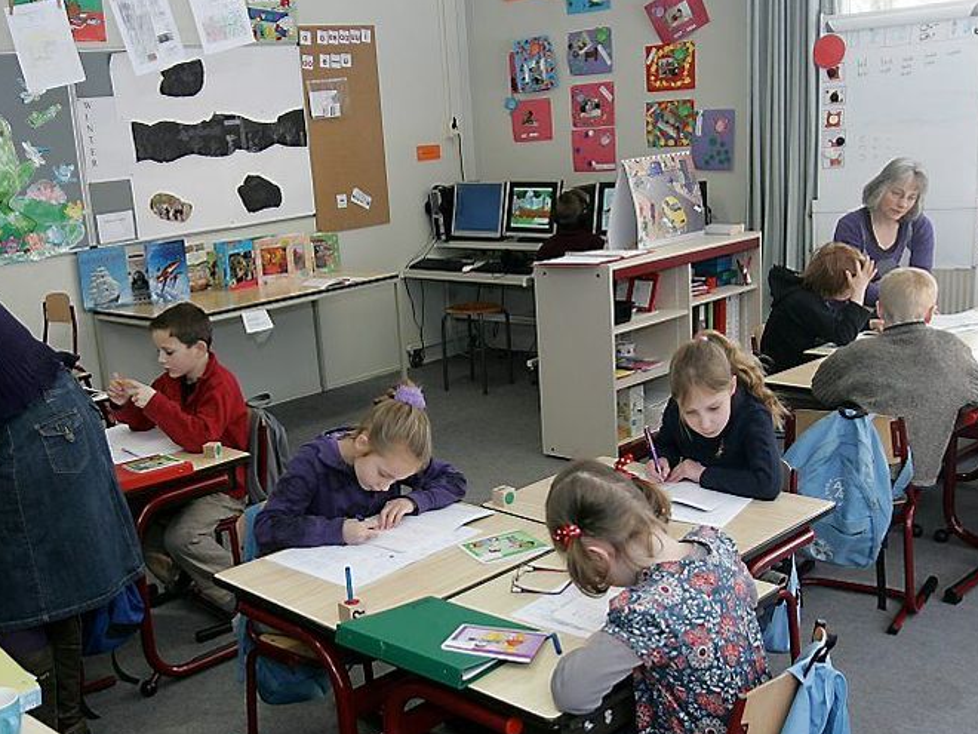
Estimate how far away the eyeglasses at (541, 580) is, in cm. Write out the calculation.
Edges: (511, 578), (571, 582)
Real size ≈ 12.5 cm
Size in pixels = sqrt((571 - 511)^2 + (582 - 578)^2) = 60 px
Focal length ≈ 1130 px
Distance from the camera = focal length * real size / size in pixels = 1130 * 12.5 / 60 = 235.4 cm
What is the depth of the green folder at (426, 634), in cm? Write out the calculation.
Edges: (340, 623), (489, 671)
Real size ≈ 28.6 cm
Size in pixels = sqrt((489 - 340)^2 + (671 - 623)^2) = 157 px
Distance from the camera = focal length * real size / size in pixels = 1130 * 28.6 / 157 = 205.8 cm
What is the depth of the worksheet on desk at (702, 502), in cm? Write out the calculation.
Edges: (663, 486), (749, 504)
Real size ≈ 21.2 cm
Size in pixels = sqrt((749 - 663)^2 + (504 - 486)^2) = 88 px
Distance from the camera = focal length * real size / size in pixels = 1130 * 21.2 / 88 = 272.2 cm
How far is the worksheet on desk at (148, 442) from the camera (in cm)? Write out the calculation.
Edges: (113, 460), (181, 448)
Real size ≈ 23.0 cm
Size in pixels = sqrt((181 - 113)^2 + (460 - 448)^2) = 69 px
Distance from the camera = focal length * real size / size in pixels = 1130 * 23.0 / 69 = 376.7 cm
